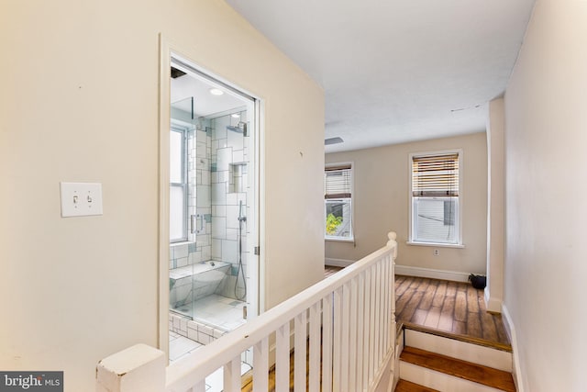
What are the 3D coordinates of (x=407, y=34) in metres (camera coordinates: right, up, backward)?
(0.74, 1.05, -1.82)

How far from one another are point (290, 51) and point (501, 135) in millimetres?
2306

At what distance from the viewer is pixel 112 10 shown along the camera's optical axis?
3.53 ft

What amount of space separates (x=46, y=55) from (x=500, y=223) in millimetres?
3583

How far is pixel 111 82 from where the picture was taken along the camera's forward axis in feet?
3.52

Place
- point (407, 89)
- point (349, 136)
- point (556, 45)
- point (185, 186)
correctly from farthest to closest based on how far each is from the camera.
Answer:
point (349, 136) → point (185, 186) → point (407, 89) → point (556, 45)

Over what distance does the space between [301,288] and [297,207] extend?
25.4 inches

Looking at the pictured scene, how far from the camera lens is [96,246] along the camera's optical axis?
103cm

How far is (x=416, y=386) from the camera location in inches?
93.8

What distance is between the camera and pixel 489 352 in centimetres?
232

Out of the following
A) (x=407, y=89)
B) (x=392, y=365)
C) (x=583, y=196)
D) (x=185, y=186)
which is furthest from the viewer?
(x=185, y=186)

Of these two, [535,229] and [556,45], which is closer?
[556,45]

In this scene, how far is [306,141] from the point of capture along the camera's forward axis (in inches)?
94.0

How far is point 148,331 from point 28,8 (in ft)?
3.99

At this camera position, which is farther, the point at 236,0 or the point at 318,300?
the point at 236,0

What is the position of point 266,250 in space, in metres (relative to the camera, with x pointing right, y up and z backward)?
(-0.18, -0.36, -1.89)

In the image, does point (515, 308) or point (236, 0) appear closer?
point (236, 0)

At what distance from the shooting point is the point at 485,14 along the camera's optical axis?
1631 mm

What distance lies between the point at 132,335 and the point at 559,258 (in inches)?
69.6

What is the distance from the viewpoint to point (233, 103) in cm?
294

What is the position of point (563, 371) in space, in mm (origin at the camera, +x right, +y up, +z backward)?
(1038, -673, -1081)

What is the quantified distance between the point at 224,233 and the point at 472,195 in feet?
11.9

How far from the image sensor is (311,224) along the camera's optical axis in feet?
7.97
